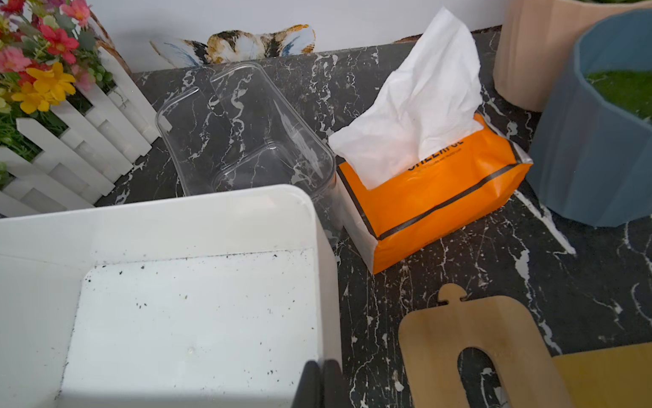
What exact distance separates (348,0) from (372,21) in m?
0.049

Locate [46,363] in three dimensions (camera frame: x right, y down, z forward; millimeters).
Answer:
(-200, 107, 198)

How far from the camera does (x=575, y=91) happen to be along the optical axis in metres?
0.214

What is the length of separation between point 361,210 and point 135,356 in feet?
0.650

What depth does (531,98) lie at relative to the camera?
1.096 feet

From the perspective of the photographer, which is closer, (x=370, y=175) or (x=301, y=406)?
(x=301, y=406)

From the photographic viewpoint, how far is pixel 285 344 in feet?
0.570

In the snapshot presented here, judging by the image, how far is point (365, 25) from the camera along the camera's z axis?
49.0 cm

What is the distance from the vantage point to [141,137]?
41.4 cm

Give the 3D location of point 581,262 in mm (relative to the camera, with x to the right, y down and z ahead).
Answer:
(236, 51, 264)

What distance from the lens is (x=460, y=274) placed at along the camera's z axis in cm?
27.4

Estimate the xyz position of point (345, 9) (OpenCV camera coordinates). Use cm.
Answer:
(3.1, -29.3, 47.1)

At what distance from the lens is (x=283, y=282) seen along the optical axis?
0.620 feet

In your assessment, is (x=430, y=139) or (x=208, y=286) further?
(x=430, y=139)

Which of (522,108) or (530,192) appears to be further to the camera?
(522,108)

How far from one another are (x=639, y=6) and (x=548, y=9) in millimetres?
60

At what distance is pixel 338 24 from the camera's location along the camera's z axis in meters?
0.490

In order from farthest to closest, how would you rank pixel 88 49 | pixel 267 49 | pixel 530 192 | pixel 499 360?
1. pixel 267 49
2. pixel 88 49
3. pixel 530 192
4. pixel 499 360

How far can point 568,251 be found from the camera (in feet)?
0.890

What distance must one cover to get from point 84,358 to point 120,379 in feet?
0.133

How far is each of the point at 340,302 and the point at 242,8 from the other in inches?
18.49

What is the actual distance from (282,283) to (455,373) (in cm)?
16.4

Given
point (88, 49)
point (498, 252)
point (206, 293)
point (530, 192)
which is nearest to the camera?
point (206, 293)
